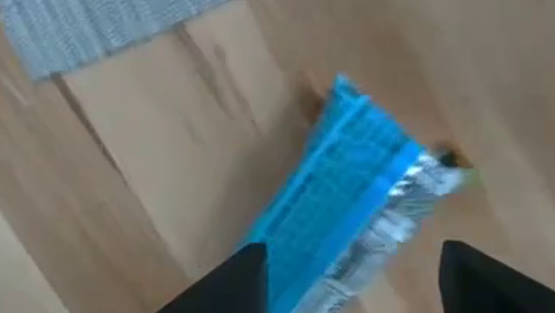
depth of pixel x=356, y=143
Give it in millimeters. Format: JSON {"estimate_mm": 112}
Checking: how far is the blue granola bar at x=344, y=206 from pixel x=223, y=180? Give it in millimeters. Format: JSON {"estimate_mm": 40}
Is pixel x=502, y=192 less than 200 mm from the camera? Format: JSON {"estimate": true}
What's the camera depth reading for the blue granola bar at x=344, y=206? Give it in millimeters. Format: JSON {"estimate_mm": 116}
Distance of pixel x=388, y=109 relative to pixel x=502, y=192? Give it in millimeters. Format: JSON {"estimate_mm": 37}
